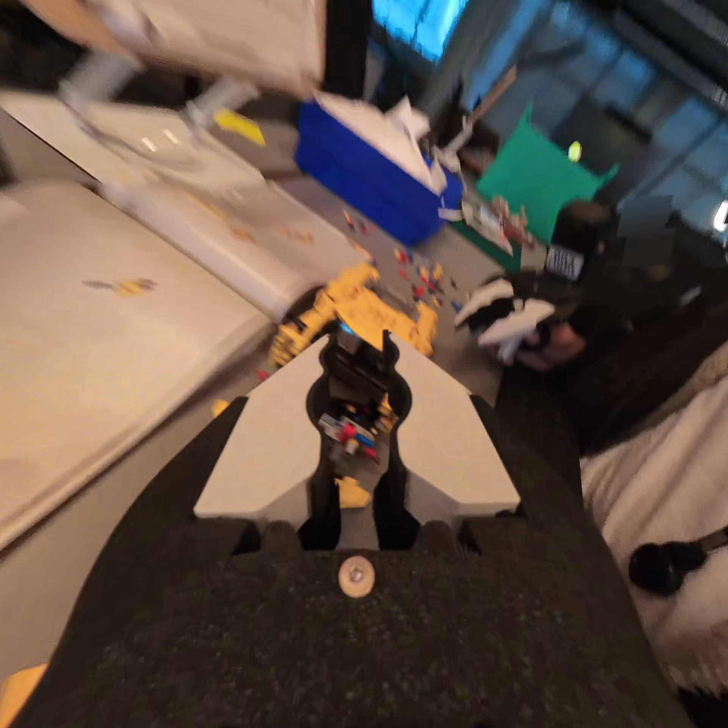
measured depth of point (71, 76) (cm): 155.2
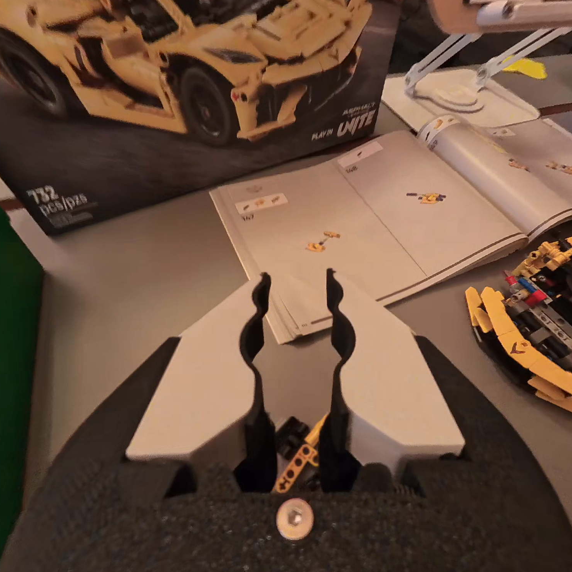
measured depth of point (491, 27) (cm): 32.0
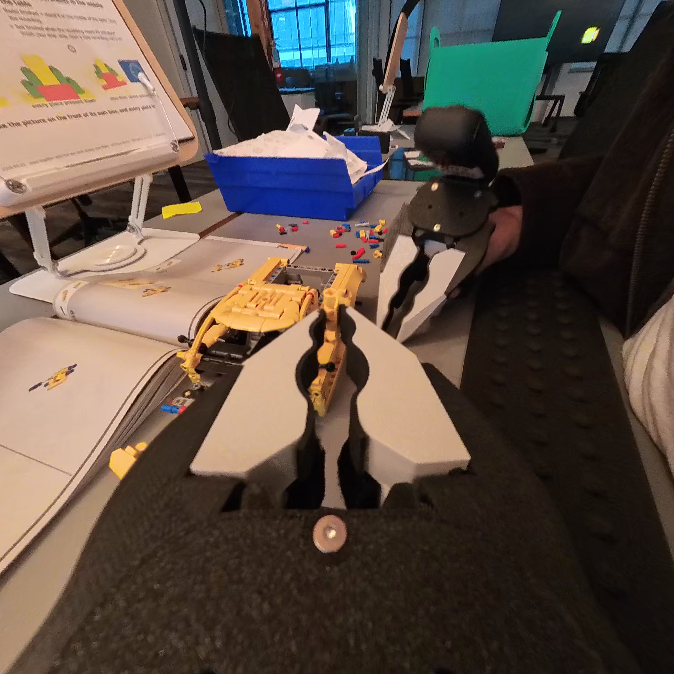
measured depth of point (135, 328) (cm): 27.9
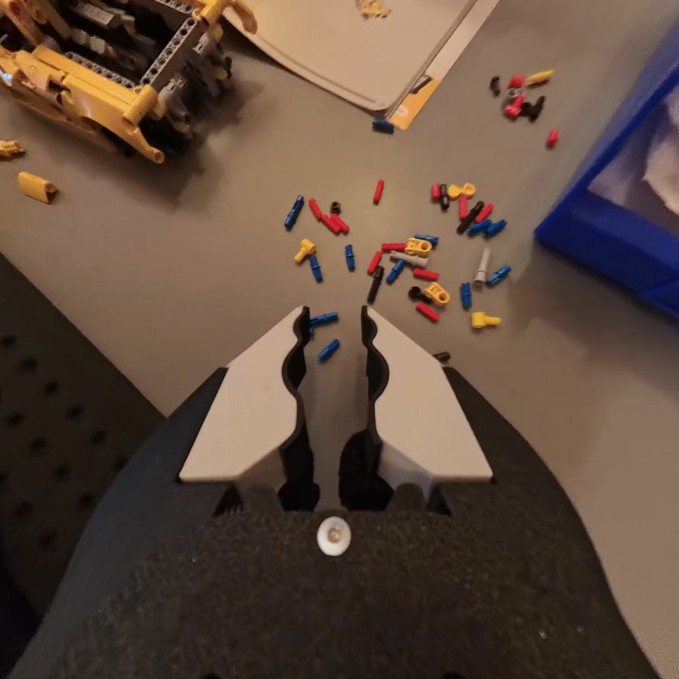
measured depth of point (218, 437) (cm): 7.1
